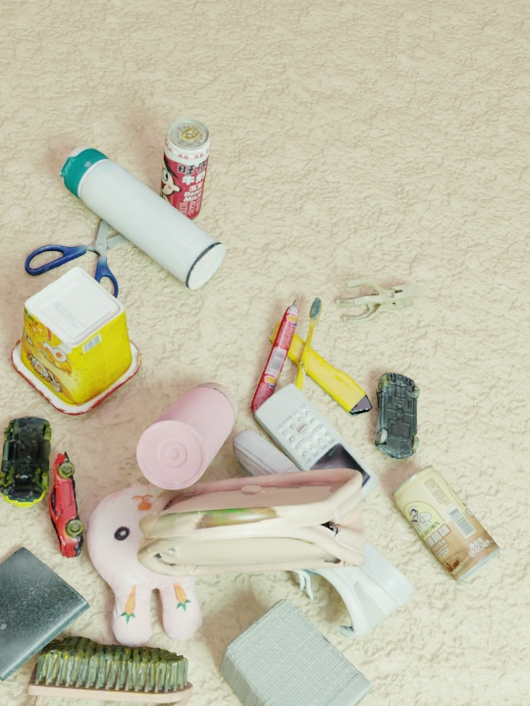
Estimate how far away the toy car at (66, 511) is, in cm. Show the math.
Edge pixels: (57, 453), (75, 557)
Physical size ≈ 10.5 cm
Size in the image = √((75 − 57)² + (557 − 453)²) = 106 px
Focal length ≈ 900 px
Depth = focal length × physical size ÷ size in the image = 900 × 10.5 ÷ 106 = 89.2 cm
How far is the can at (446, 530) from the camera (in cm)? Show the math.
Edge pixels: (407, 478), (481, 567)
Physical size ≈ 12.2 cm
Size in the image = √((481 − 407)² + (567 − 478)²) = 116 px
Depth = focal length × physical size ÷ size in the image = 900 × 12.2 ÷ 116 = 94.7 cm
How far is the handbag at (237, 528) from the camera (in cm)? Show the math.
Edge pixels: (141, 531), (361, 516)
Physical size ≈ 18.5 cm
Size in the image = √((361 − 141)² + (531 − 516)²) = 221 px
Depth = focal length × physical size ÷ size in the image = 900 × 18.5 ÷ 221 = 75.3 cm
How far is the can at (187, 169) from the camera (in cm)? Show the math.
Edge pixels: (192, 119), (182, 213)
Physical size ≈ 11.5 cm
Size in the image = √((192 − 182)² + (213 − 119)²) = 95 px
Depth = focal length × physical size ÷ size in the image = 900 × 11.5 ÷ 95 = 108.9 cm
